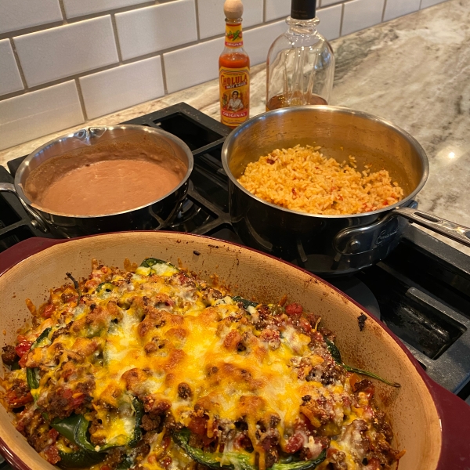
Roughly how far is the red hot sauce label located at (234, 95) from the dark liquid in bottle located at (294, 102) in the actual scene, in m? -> 0.089
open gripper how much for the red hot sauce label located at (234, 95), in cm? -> 3.7
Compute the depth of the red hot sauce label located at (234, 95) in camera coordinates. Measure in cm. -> 90.3
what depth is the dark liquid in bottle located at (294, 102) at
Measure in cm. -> 94.5
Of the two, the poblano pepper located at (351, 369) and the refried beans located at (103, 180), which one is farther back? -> refried beans
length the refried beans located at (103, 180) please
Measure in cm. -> 18.4
